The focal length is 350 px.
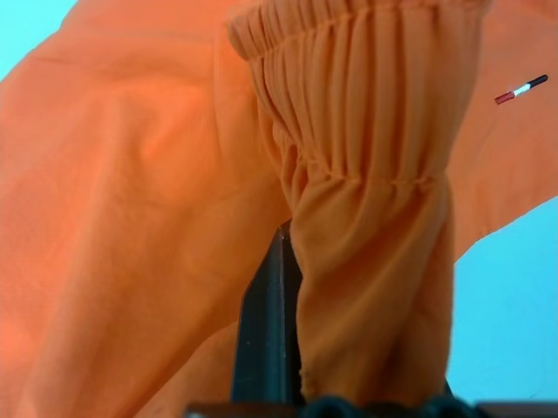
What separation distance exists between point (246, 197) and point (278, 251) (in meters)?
0.032

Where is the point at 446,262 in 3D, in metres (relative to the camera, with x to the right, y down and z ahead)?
(0.033, 0.010, 0.066)

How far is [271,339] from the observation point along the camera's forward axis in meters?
0.064

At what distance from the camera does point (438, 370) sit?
6.5cm

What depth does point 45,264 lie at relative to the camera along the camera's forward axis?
9.9 centimetres

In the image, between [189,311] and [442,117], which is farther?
[189,311]

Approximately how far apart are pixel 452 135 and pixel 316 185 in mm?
29

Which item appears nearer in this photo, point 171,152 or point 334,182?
point 334,182

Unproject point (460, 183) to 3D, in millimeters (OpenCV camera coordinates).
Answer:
(80, -11, 150)

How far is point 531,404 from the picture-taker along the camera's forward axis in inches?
2.04

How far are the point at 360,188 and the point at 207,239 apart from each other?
2.04 inches

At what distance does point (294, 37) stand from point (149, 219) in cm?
6.3

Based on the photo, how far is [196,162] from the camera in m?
0.107

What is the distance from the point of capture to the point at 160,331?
92 mm

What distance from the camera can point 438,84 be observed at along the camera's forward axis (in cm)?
6.9

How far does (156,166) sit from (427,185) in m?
0.077

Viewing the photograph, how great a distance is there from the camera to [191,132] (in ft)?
0.357

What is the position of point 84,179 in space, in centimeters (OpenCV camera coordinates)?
(-6.0, -0.9, 10.5)

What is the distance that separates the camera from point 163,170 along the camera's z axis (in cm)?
10.5

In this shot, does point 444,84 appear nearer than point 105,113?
Yes

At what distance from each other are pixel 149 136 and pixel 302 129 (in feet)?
0.186
